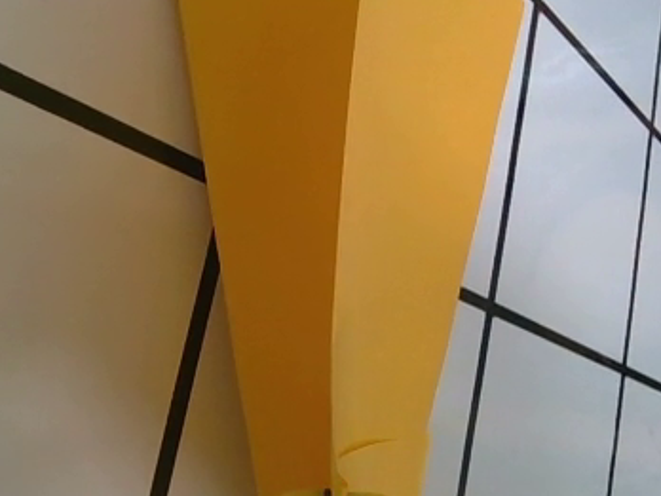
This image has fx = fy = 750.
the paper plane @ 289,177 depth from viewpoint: 13 cm
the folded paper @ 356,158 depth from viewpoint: 14 cm
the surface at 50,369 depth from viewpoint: 12 cm
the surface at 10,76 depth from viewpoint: 12 cm
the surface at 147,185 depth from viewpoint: 13 cm
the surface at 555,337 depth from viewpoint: 25 cm
